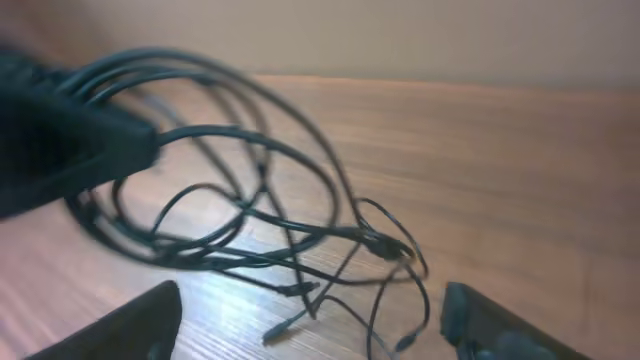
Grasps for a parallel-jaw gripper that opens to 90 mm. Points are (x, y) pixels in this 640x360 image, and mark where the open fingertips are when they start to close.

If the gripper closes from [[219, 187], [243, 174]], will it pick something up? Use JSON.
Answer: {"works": true}

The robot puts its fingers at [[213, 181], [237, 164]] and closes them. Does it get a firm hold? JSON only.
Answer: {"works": true}

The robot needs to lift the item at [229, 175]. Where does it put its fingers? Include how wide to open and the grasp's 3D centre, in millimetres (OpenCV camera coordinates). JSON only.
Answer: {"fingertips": [[214, 180], [237, 165]], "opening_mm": 45, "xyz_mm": [-151, -10, 540]}

